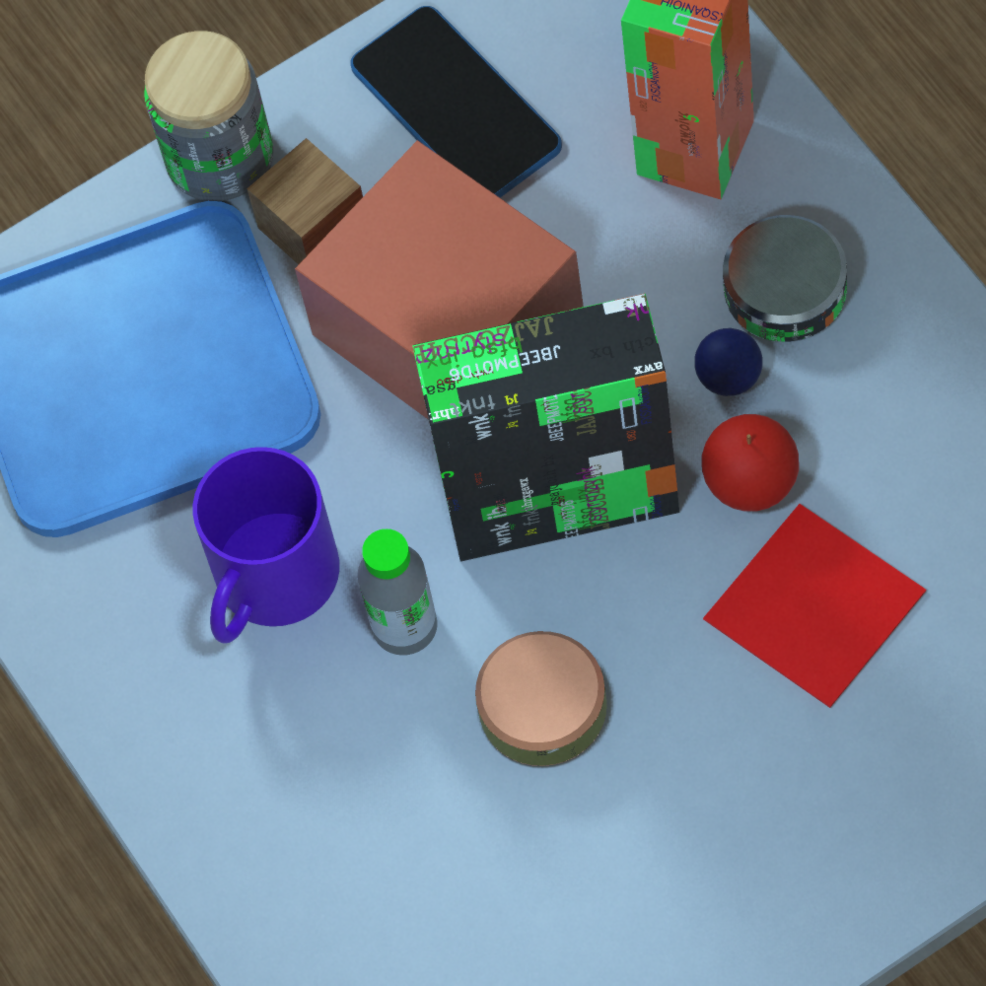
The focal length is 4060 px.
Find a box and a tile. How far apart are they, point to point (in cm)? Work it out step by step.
Box: pixel (429, 270), depth ≈ 272.6 cm
Tile: pixel (814, 604), depth ≈ 269.9 cm
Difference across the image ≈ 34.1 cm
Depth difference = 272.6 - 269.9 = 2.7 cm
Total distance = √(difference across the image² + depth difference²) = √(34.1² + 2.7²) = 34.2 cm
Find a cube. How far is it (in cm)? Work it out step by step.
Position in the image: (302, 199)
Edges: (265, 234), (333, 163)
Apparent span = √((333 - 265)² + (234 - 163)²) = 98 px
True span ≈ 7.3 cm
Depth = focal length · true span / apparent span = 4060 · 7.3 / 98 = 302.4 cm
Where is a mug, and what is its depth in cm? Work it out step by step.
Position in the image: (264, 540)
Edges: (252, 447), (279, 626)
Apparent span = √((279 - 252)² + (626 - 447)²) = 181 px
True span ≈ 12.7 cm
Depth = focal length · true span / apparent span = 4060 · 12.7 / 181 = 284.9 cm
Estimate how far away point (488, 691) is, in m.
2.657
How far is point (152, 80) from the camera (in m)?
2.790
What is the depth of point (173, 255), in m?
2.856
